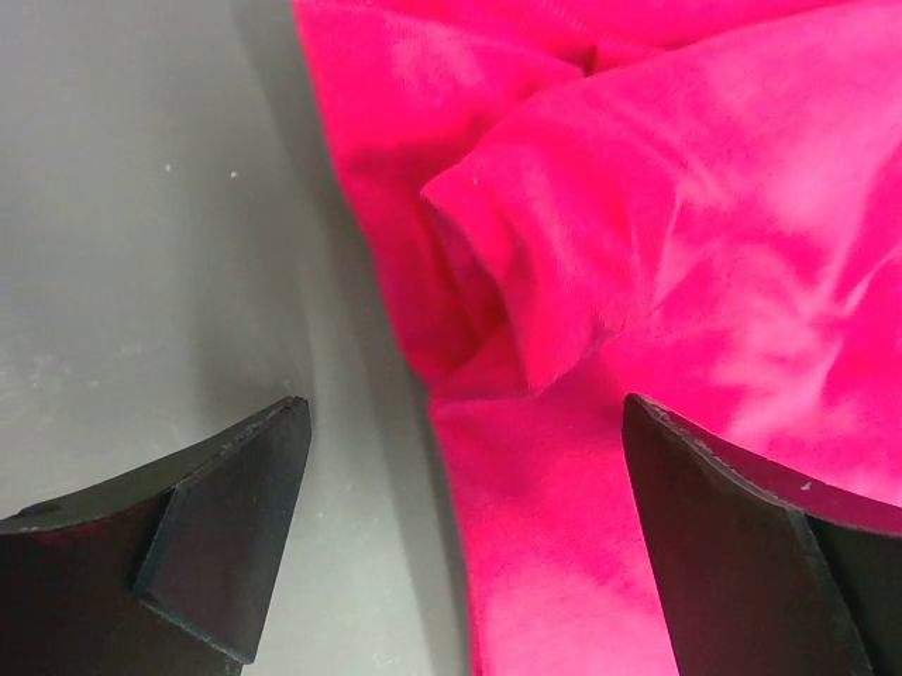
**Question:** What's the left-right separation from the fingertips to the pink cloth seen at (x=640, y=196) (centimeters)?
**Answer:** Roughly 3.2 cm right.

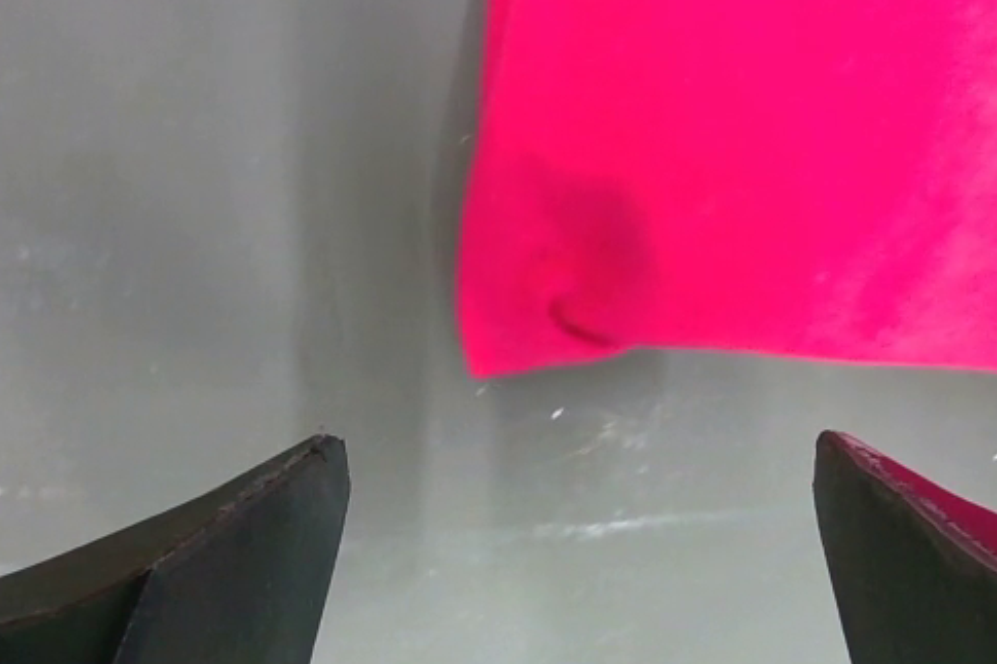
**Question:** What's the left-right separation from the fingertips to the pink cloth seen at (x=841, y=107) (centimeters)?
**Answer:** Roughly 5.2 cm right.

